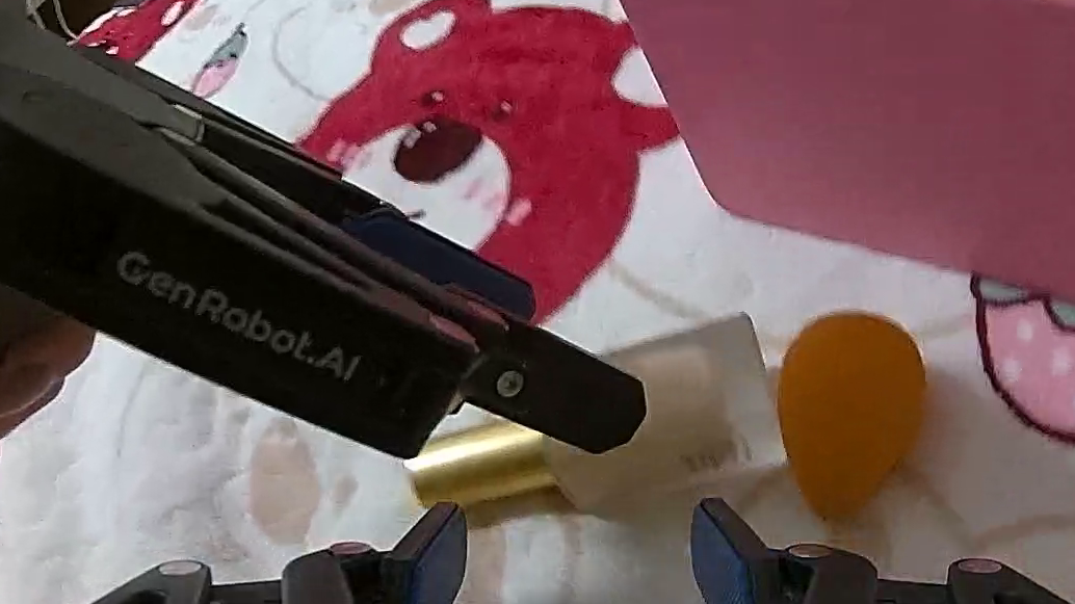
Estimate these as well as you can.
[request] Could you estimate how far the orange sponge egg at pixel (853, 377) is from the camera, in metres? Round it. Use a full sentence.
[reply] Looking through the camera, the orange sponge egg at pixel (853, 377) is about 0.18 metres away.
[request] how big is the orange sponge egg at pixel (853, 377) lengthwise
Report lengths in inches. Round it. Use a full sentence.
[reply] Based on the photo, the length of the orange sponge egg at pixel (853, 377) is estimated at 2 inches.
